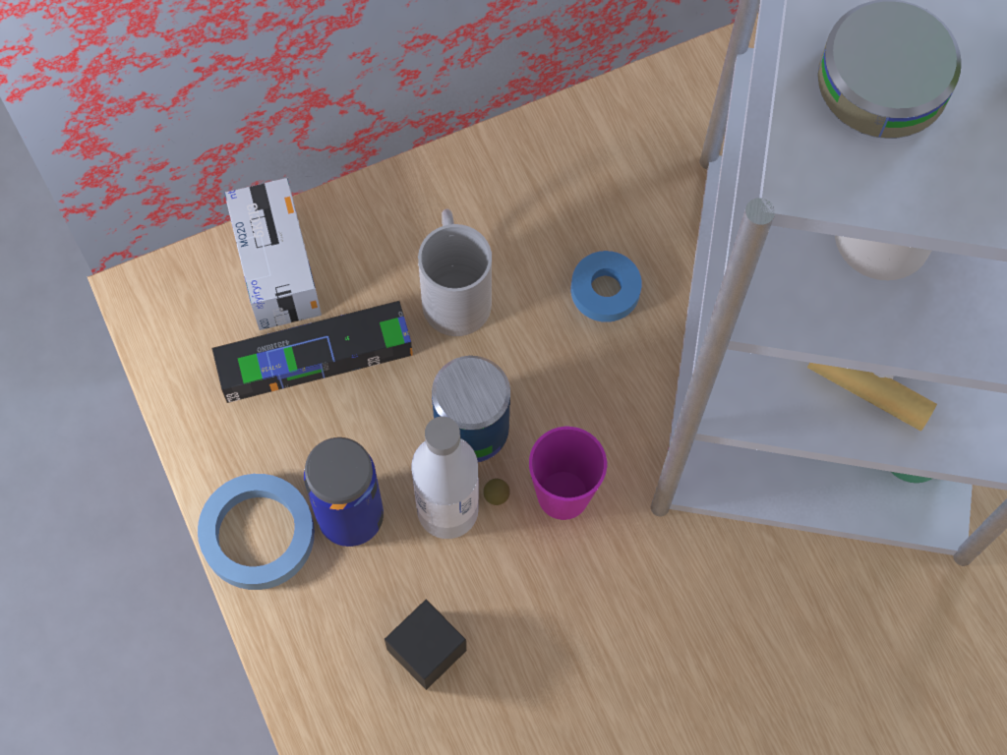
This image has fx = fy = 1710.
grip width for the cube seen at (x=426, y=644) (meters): 0.06
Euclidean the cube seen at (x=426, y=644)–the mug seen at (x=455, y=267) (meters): 0.40
